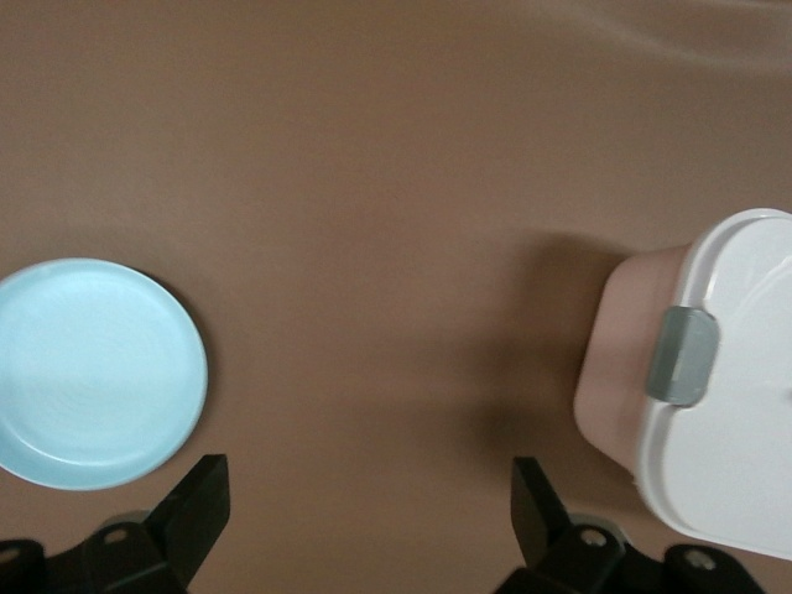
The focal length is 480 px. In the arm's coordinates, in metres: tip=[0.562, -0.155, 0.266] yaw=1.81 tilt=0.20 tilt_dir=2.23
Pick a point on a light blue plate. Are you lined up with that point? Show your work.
Light blue plate: at (103, 358)
Where the gripper would land: (334, 370)
Offset right in the image ≈ -0.192 m
Offset up in the image ≈ 0.019 m
Image right, in the arm's axes = (cos(yaw), sin(yaw)) = (cos(1.81), sin(1.81)) = (-0.237, 0.972)
Image up, in the arm's axes = (-sin(yaw), cos(yaw)) = (-0.972, -0.237)
Move = offset right · image right + offset up · image up = -0.192 · (-0.237, 0.972) + 0.019 · (-0.972, -0.237) = (0.027, -0.191) m
Goal = tip + move = (0.562, -0.155) + (0.027, -0.191) = (0.589, -0.346) m
Distance to move = √(0.027² + (-0.191)²) = 0.193 m
Lined up (within 0.02 m)? 0.193 ≥ 0.02, so no
